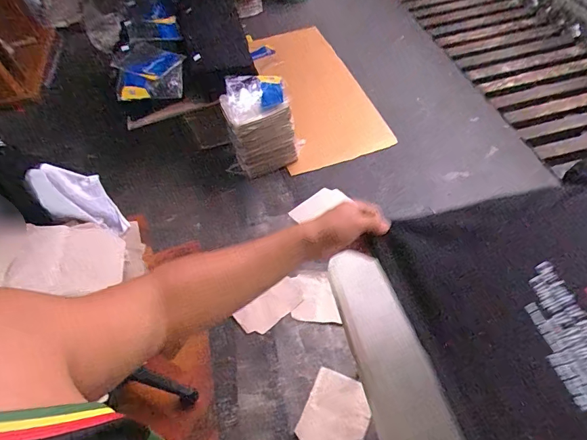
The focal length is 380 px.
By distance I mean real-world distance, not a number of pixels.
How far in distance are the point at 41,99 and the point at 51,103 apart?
0.126 meters

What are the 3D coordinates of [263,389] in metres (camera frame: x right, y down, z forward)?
(-0.103, 0.589, 1.317)

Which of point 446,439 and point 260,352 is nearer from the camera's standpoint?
point 446,439

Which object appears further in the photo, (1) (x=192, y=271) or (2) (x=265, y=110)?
(2) (x=265, y=110)

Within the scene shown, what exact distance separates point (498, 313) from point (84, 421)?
0.484 meters

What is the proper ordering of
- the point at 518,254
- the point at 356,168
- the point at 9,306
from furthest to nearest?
1. the point at 356,168
2. the point at 518,254
3. the point at 9,306

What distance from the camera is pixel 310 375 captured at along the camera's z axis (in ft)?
4.313

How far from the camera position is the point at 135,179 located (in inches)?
86.17

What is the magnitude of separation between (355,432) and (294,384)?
250mm

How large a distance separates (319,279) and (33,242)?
0.947 meters

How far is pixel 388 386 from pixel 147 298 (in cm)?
46.3

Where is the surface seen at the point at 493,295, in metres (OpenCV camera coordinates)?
(0.270, 0.102, 0.506)

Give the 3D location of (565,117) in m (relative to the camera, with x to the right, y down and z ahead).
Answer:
(1.468, -0.552, 2.008)

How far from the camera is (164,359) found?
4.525 feet

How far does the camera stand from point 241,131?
1632 millimetres

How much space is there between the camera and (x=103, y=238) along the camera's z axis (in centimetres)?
98.7

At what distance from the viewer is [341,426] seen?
120.1cm

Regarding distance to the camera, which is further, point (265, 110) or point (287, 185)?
point (287, 185)

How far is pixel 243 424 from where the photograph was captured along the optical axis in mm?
1254

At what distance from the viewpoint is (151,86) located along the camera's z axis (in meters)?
1.843

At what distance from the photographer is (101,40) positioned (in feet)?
7.214

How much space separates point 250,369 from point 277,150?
0.980 metres

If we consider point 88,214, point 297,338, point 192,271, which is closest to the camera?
point 192,271
